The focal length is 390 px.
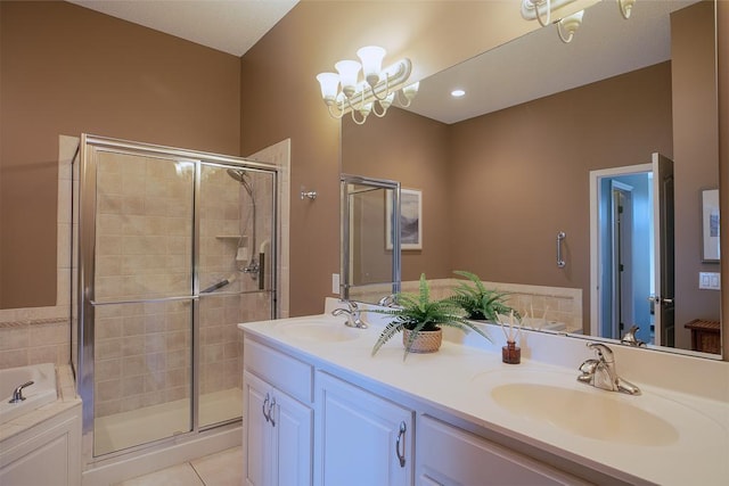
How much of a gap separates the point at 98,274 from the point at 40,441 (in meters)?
1.22

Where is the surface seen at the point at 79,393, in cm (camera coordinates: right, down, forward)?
(-152, 80, 210)

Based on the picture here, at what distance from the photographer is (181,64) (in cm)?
302

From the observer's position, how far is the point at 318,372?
1442 millimetres

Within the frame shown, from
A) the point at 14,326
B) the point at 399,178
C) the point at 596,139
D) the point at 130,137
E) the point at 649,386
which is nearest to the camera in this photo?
the point at 649,386

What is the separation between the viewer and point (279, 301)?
8.98 feet

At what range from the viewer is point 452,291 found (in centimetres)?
166

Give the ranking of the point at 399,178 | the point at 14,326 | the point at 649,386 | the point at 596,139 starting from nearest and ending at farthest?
the point at 649,386, the point at 596,139, the point at 399,178, the point at 14,326

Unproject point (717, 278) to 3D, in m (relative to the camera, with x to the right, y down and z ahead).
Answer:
(0.94, 0.09, 1.05)

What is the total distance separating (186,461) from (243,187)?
1846 mm

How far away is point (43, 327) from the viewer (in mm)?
2418

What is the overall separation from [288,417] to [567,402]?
3.40 feet

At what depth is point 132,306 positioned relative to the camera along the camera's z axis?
2.78 meters

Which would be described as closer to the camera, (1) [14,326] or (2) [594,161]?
(2) [594,161]

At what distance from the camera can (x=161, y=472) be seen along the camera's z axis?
2281 mm

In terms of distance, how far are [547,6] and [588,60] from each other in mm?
232

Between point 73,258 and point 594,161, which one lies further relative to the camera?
point 73,258

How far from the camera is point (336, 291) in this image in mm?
2268

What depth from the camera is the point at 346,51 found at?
2.18 m

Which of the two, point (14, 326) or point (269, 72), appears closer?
point (14, 326)

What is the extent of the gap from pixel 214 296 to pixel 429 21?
7.41 feet

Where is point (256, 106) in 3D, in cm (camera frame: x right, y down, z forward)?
(-83, -106, 304)

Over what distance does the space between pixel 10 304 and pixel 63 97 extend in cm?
133
